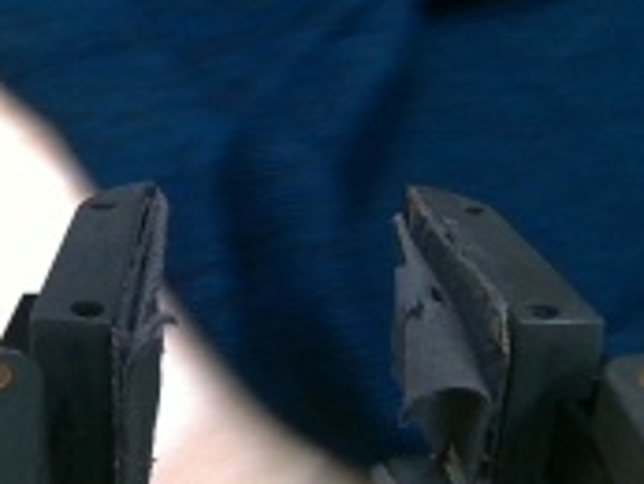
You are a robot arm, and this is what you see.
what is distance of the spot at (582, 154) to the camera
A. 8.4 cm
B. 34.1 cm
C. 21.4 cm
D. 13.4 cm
C.
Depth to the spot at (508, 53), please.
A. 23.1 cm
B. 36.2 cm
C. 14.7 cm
A.
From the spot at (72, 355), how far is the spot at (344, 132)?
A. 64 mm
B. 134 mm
B.
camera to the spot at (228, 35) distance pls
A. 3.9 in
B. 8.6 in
B.
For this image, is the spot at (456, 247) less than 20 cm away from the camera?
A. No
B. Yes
B.
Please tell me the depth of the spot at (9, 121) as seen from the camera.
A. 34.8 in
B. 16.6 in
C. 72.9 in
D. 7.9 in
D.
